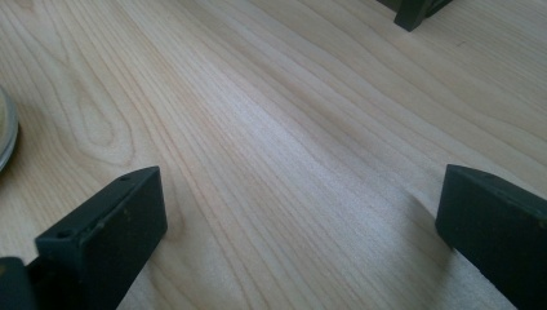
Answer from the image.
Depth estimate for pixel (118,208), please. Use centimetres. Digits only.
6.0
Tell me the distance from the viewpoint to pixel (179,96). Use centimetres. Digits only.
11.8
Is it pixel (225,101) or pixel (321,289) that's farther from the camera?
pixel (225,101)
Tell me how far into the scene pixel (253,185) sits, measured from the camera. Use centimetres. Digits only.
10.0
From the viewpoint of this shot, is pixel (301,224) under 7 cm away? (Y/N)
N.
